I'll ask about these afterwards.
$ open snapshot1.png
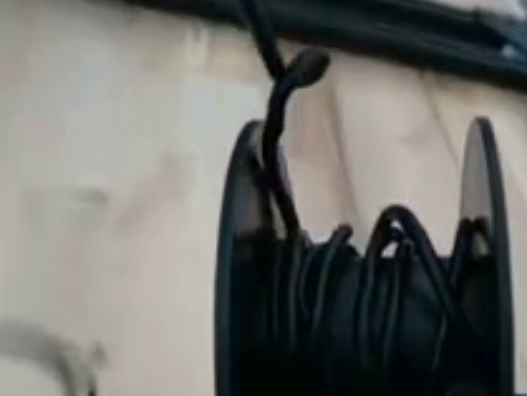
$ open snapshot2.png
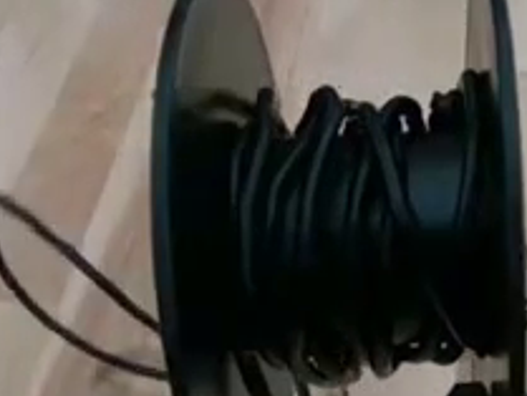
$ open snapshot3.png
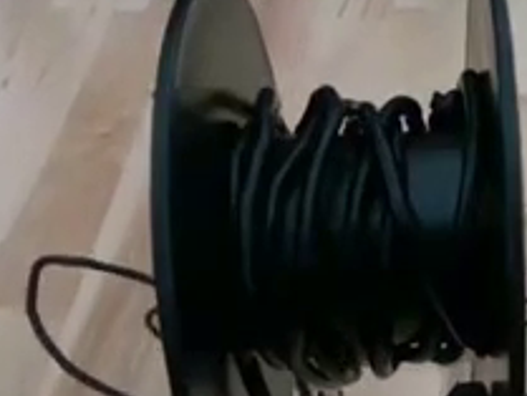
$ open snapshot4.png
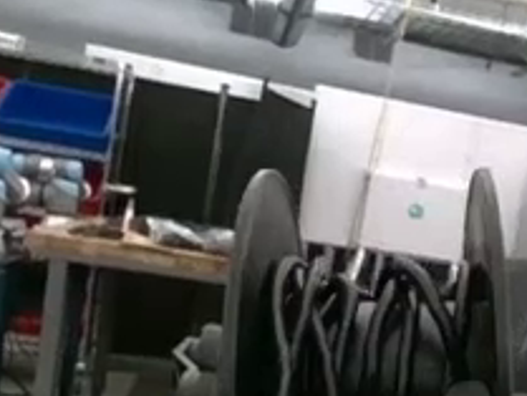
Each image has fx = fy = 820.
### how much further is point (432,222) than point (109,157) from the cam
110.4 cm

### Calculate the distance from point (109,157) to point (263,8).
212.7 cm

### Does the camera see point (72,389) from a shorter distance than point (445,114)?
Yes

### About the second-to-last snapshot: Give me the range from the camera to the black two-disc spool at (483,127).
10.9 cm

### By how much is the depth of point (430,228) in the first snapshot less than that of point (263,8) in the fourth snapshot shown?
511.6 cm

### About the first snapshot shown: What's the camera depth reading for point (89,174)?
43.2 cm

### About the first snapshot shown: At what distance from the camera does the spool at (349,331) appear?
12.0 cm

